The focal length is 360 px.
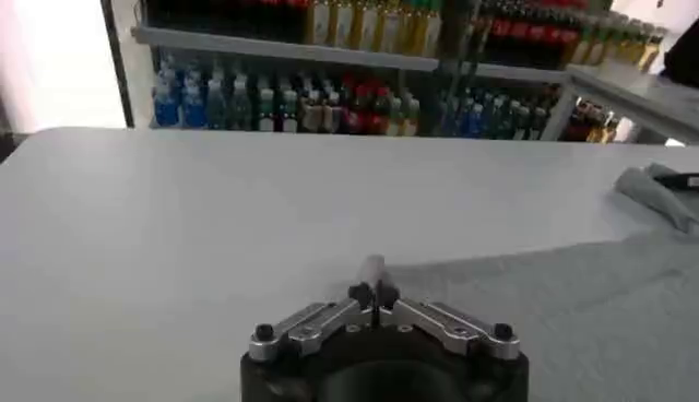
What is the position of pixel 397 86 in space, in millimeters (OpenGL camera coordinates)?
(174, 446, -1352)

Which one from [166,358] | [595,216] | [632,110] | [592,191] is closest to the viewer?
[166,358]

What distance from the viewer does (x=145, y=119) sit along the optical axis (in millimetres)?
1120

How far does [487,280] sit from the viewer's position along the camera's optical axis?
0.859 ft

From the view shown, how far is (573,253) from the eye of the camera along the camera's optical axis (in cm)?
30.4

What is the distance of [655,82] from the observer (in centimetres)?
108.7

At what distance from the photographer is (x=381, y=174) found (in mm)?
363

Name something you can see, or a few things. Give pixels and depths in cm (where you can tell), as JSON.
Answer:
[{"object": "shirt", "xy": [569, 300], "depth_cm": 25.7}, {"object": "cloth", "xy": [375, 268]}]

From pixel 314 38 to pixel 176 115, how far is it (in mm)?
469

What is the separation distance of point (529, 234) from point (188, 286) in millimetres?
277

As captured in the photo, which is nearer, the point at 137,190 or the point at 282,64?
the point at 137,190

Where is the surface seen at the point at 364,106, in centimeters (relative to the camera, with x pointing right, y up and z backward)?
(4.6, 33.4, -121.3)

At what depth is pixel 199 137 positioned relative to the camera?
0.37 meters

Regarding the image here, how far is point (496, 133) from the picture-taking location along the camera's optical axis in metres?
1.42

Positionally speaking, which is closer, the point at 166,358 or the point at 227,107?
the point at 166,358

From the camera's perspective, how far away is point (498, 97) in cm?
140.2

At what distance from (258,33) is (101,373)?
1.03m

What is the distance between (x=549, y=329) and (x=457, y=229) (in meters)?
0.10
